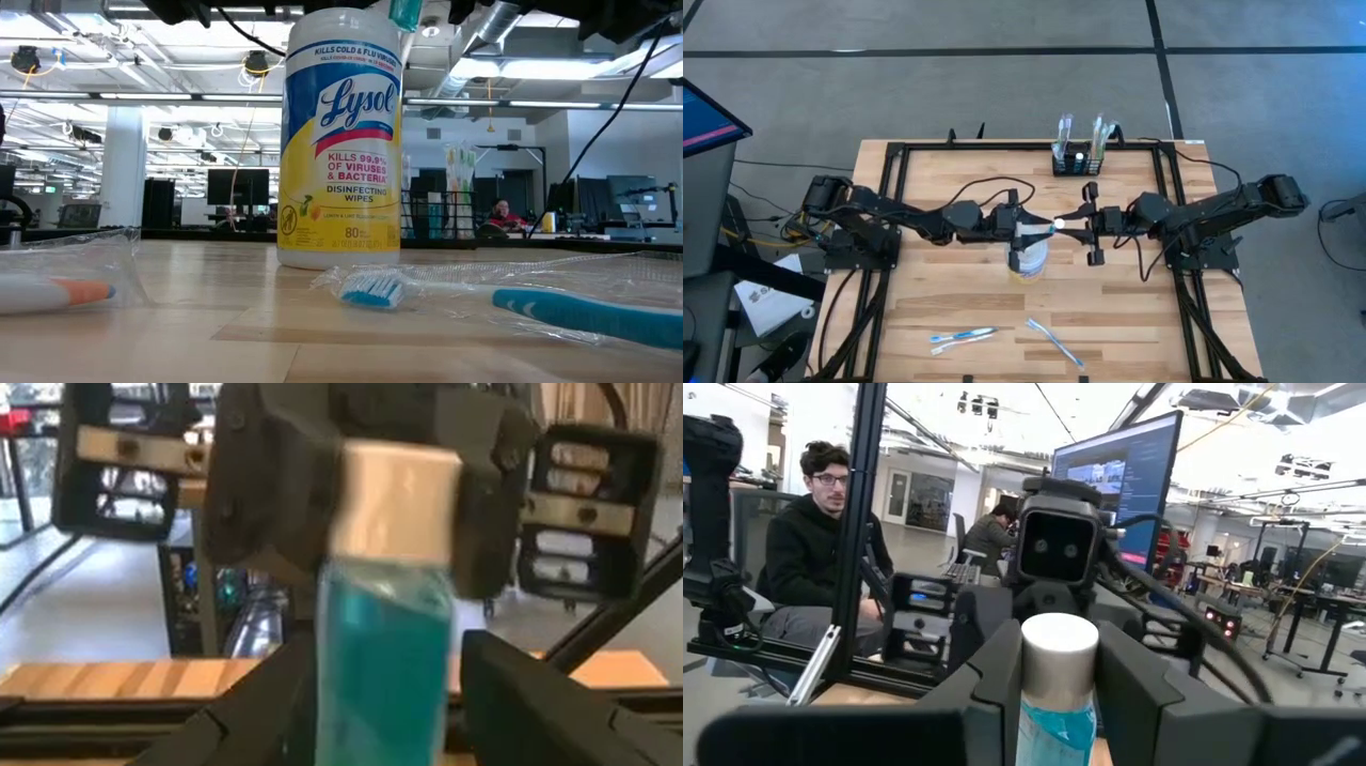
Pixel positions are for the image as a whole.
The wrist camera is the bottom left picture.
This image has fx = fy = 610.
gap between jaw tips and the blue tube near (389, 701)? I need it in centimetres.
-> 1.3 centimetres
